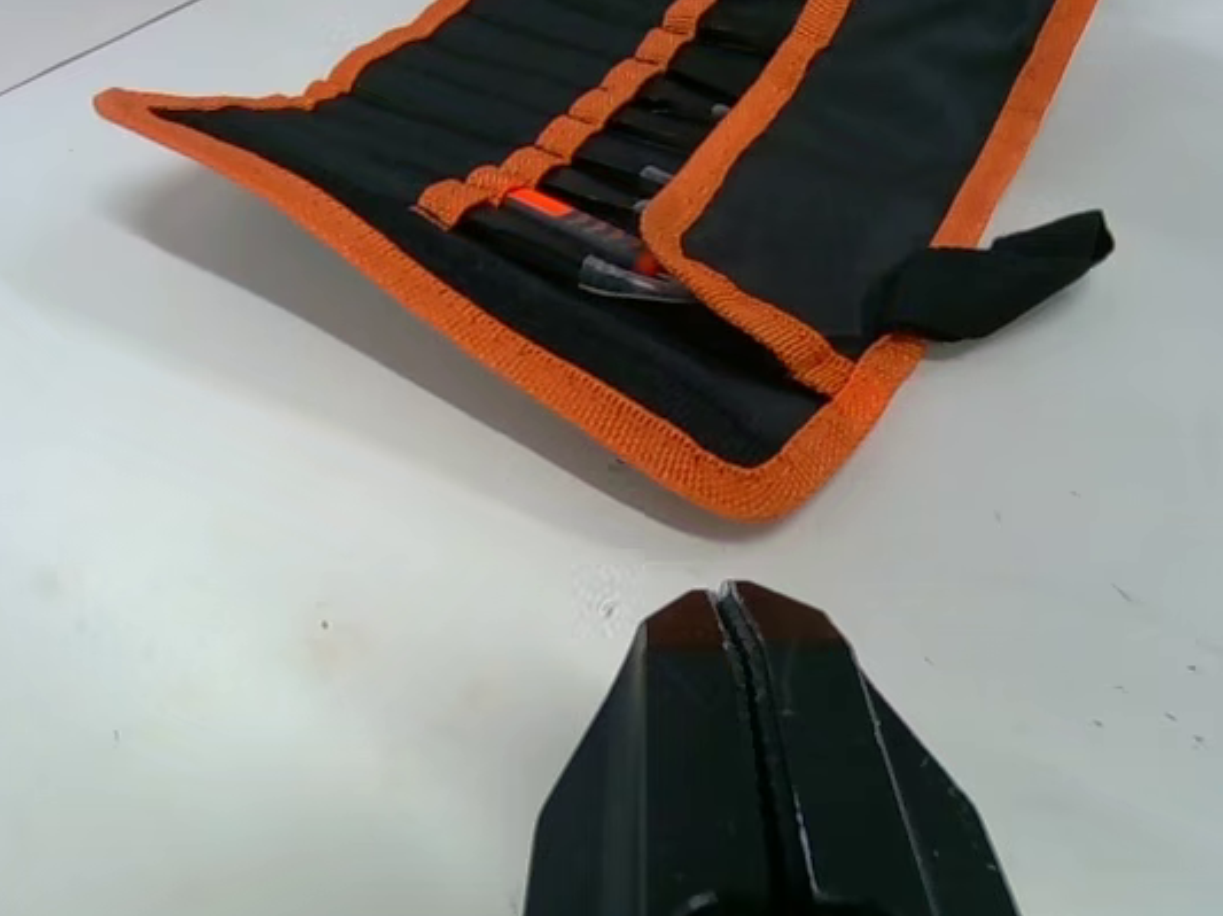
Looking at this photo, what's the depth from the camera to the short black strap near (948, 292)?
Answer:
18.6 cm
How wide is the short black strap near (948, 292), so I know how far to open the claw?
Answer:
1.6 cm
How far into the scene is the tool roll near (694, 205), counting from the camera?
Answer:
20.2 cm
